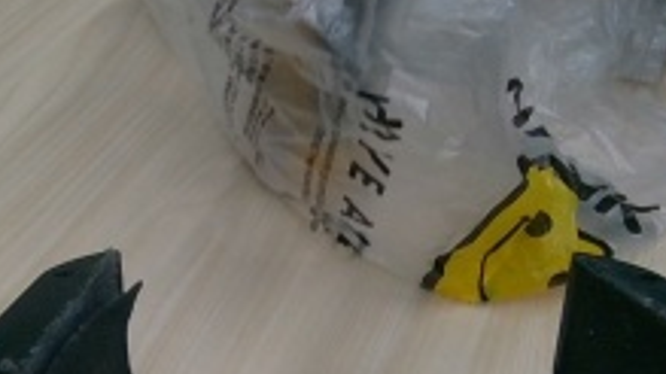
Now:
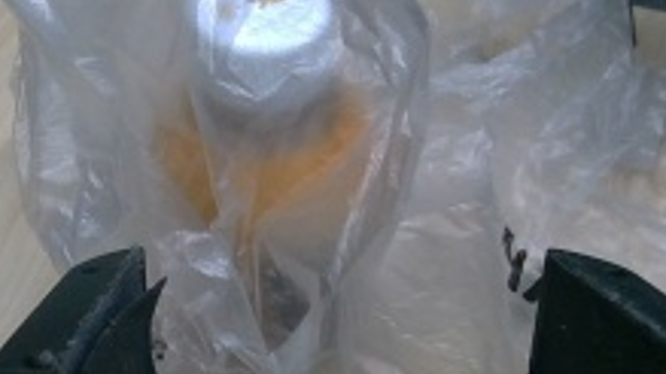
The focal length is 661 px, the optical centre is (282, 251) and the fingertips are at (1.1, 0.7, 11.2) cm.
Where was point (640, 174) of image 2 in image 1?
[645, 86]
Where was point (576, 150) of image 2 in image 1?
[585, 36]
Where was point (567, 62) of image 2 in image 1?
out of view
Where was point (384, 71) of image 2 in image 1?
out of view
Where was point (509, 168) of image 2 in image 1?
[527, 41]
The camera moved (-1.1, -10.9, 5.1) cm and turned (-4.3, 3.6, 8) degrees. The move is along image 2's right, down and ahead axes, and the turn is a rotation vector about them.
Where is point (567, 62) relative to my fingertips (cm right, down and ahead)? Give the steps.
Same point in image 1: out of view, so can't triangulate
Estimated depth ≈ 28.9 cm
Right of the camera = (x − centre x) × depth / focal length = (567 − 282) × 28.9 / 661 = 12.5 cm
Down from the camera = (y − centre y) × depth / focal length = (62 − 251) × 28.9 / 661 = -8.3 cm
From the fingertips = (right, down, depth) − fingertips = (12.5, -8.3, 28.9) − (1.1, 0.7, 11.2) = (11.4, -9.0, 17.7) cm
If I closed now, would that point be between the fingertips? no
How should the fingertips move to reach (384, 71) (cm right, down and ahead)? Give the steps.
Same point in image 1: out of view, so can't triangulate
Estimated depth ≈ 13.7 cm
Right of the camera = (x − centre x) × depth / focal length = (384 − 282) × 13.7 / 661 = 2.1 cm
Down from the camera = (y − centre y) × depth / focal length = (71 − 251) × 13.7 / 661 = -3.7 cm
From the fingertips = (right, down, depth) − fingertips = (2.1, -3.7, 13.7) − (1.1, 0.7, 11.2) = (1.0, -4.4, 2.5) cm
If I closed now, would that point be between the fingertips? no
